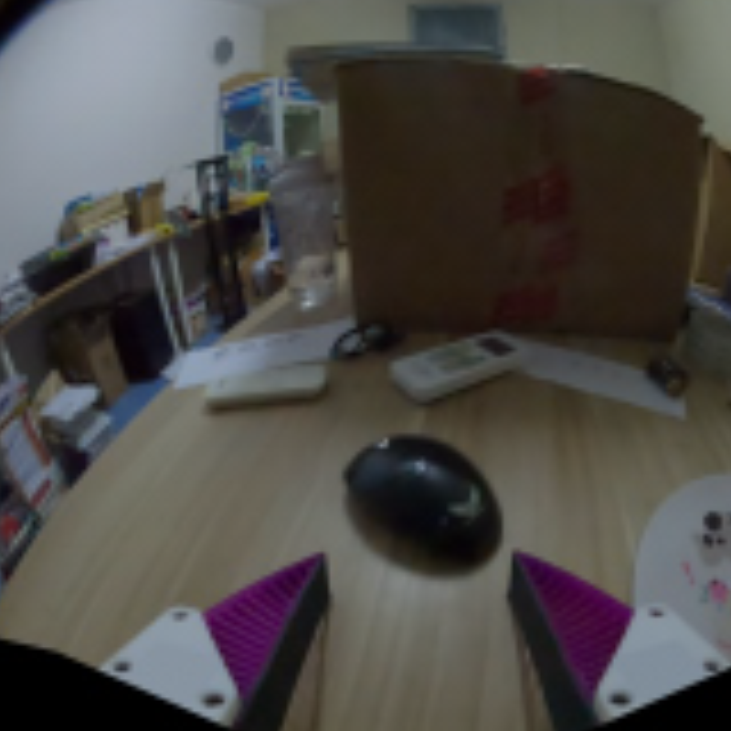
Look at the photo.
Quick one: the surface at <180, 125> or the black computer mouse at <422, 495>, which is farther out from the camera? -> I think the surface at <180, 125>.
Work out how far the surface at <221, 143> is from the camera's viewpoint. -> Looks like 2.970 meters.
Estimate the camera's range to the large cardboard box at <518, 194>. -> About 0.361 meters from the camera.
How long would a straight line from the light wooden table at <175, 513> to the black computer mouse at <422, 495> be? -> About 0.174 meters apart.
For this image, determine the depth of the light wooden table at <175, 513>. -> Estimated at 0.245 meters.
